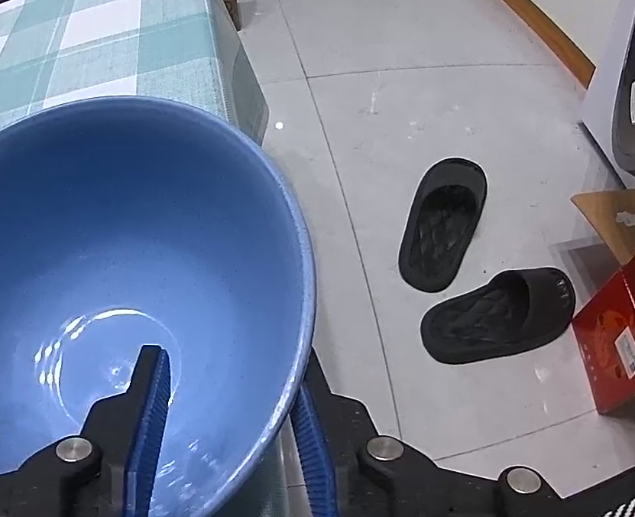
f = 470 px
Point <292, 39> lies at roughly 110 cm from the camera.
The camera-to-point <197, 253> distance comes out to 18 cm.
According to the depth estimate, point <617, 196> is 65 cm from the camera.
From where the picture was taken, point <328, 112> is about 94 cm away.
